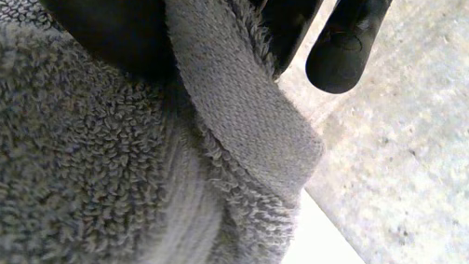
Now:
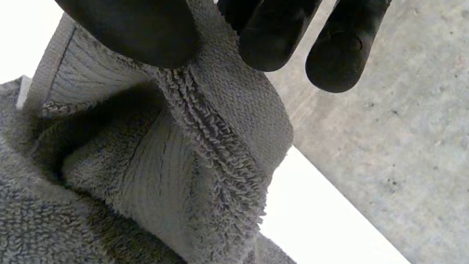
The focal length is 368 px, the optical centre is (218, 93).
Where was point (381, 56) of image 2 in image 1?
[401, 86]
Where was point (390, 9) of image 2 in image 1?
[416, 33]
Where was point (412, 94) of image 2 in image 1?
[434, 134]
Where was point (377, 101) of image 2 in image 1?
[392, 137]
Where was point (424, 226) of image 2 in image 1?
out of view
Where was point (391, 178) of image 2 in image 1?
[402, 227]
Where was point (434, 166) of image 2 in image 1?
[453, 220]
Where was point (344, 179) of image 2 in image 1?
[348, 221]
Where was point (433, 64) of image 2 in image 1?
[461, 102]
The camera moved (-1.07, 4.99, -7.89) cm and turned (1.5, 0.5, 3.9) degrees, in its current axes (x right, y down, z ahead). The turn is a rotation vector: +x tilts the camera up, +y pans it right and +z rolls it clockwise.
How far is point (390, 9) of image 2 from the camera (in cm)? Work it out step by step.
In image 1: (416, 33)
Lens distortion: small
With the camera's turn undone = (416, 33) rotated by (-1.5, -0.5, -3.9) degrees = (407, 30)
Parallax in y = 30 - 9 = 21 px
Pixels from centre = 30 - 93 = -63 px
Depth = (focal length * move down - pixels from centre * move ahead) / parallax = (368 * 4.99 - (-63) * (-7.89)) / 21 = (1836.32 - 497.07) / 21 = 1339.25 / 21 = 63.8 cm
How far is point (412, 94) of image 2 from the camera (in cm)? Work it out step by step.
In image 1: (434, 134)
Lens distortion: small
With the camera's turn undone = (434, 134) rotated by (-1.5, -0.5, -3.9) degrees = (433, 129)
Parallax in y = 129 - 94 = 35 px
Pixels from centre = 129 - 93 = 36 px
Depth = (focal length * move down - pixels from centre * move ahead) / parallax = (368 * 4.99 - 36 * (-7.89)) / 35 = (1836.32 - (-284.04)) / 35 = 2120.36 / 35 = 60.6 cm
